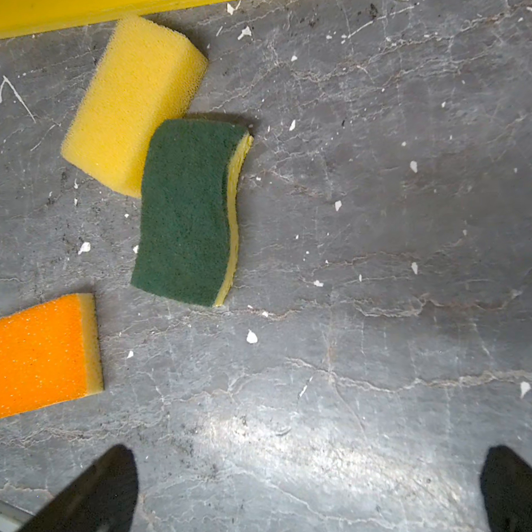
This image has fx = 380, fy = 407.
Question: How long is it, the yellow sponge at (151,69) in mm?
Answer: approx. 112 mm

Question: How long is it, the dark-green sponge at (185,264) in mm?
Answer: approx. 110 mm

Question: which of the orange sponge at (34,354) and the dark-green sponge at (185,264) does the camera see from farther away
Answer: the orange sponge

Question: camera to the yellow sponge at (151,69) distance pls
Answer in mm.
Answer: approx. 270 mm

Question: How far would I have to move to get from the dark-green sponge at (185,264) to the yellow sponge at (151,69) in a straight line in mm?
Answer: approx. 136 mm

